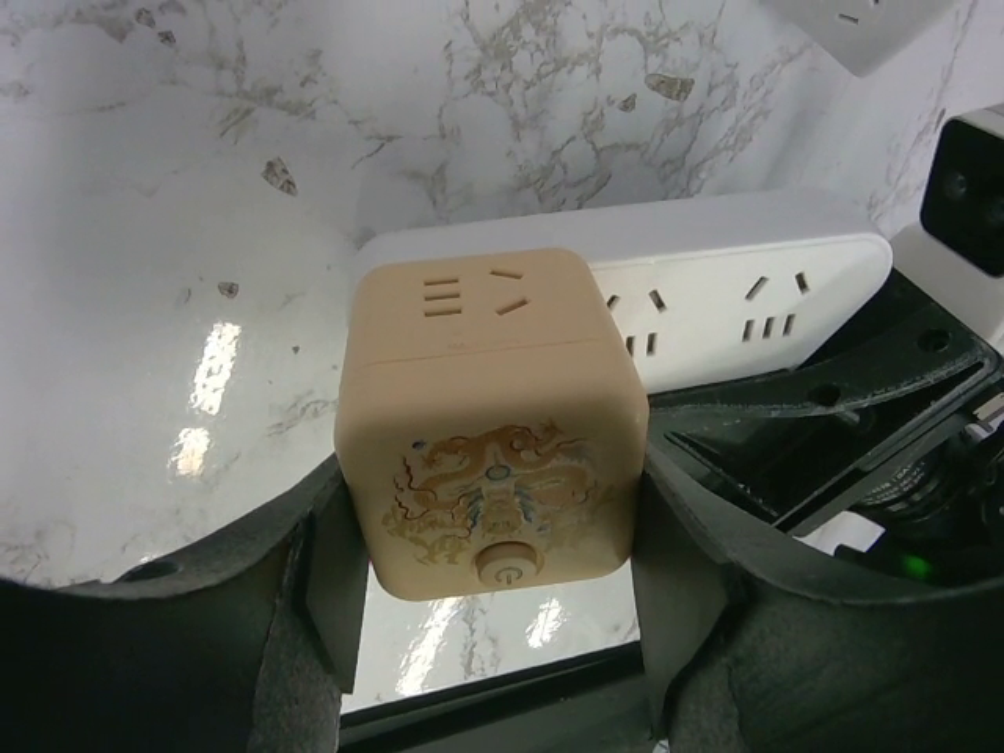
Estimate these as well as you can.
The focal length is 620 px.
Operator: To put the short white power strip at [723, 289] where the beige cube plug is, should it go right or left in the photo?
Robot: left
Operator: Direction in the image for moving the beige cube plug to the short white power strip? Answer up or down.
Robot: up
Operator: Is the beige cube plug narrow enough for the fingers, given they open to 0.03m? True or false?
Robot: false
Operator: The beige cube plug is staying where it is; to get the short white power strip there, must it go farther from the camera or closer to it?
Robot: closer
